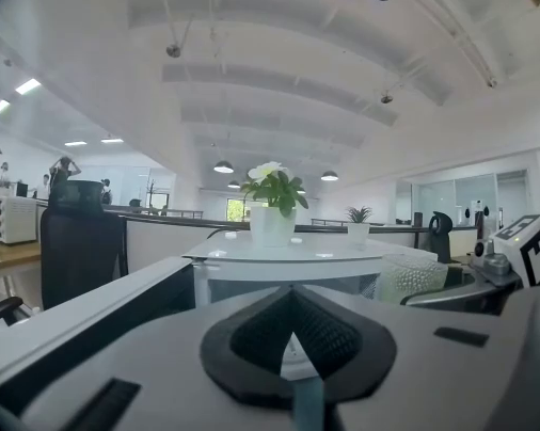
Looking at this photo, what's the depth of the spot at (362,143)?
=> 3.96 metres
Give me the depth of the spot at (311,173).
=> 5.48 metres
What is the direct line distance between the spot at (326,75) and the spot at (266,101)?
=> 1.44 metres
